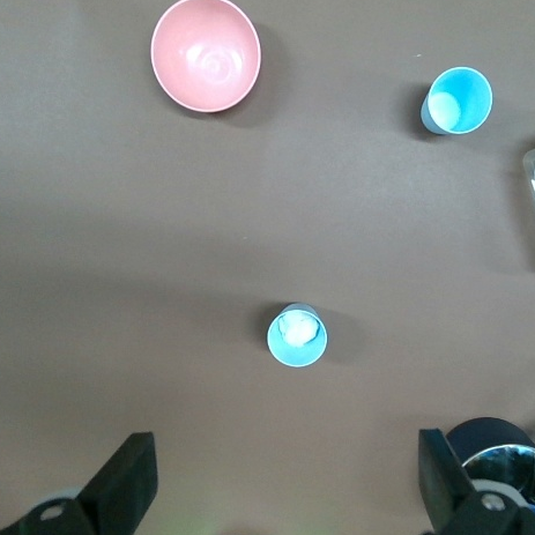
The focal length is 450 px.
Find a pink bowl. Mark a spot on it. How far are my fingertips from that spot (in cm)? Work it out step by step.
Where the fingertips would meet: pixel (288, 436), depth: about 16.4 cm
Pink bowl: pixel (206, 51), depth: about 57.5 cm
Ahead = object depth - fingertip depth = 57.5 - 16.4 = 41.1 cm
Right of the fingertips: about -13.4 cm
Down from the fingertips: about -34.7 cm
Total distance = sqrt(ahead^2 + right^2 + down^2) = sqrt(41.1^2 + (-13.4)^2 + (-34.7)^2) = 55.4 cm
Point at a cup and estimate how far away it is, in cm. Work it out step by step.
Location: (458, 103)
Opposite edges: (456, 67), (456, 134)
Apparent span = 134 - 67 = 67 px
True span: about 8.2 cm
Depth = focal length * true span / apparent span = 450 * 8.2 / 67 = 55.1 cm
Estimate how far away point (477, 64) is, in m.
0.59
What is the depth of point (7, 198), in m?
0.62
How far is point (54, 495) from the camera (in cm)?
70.8
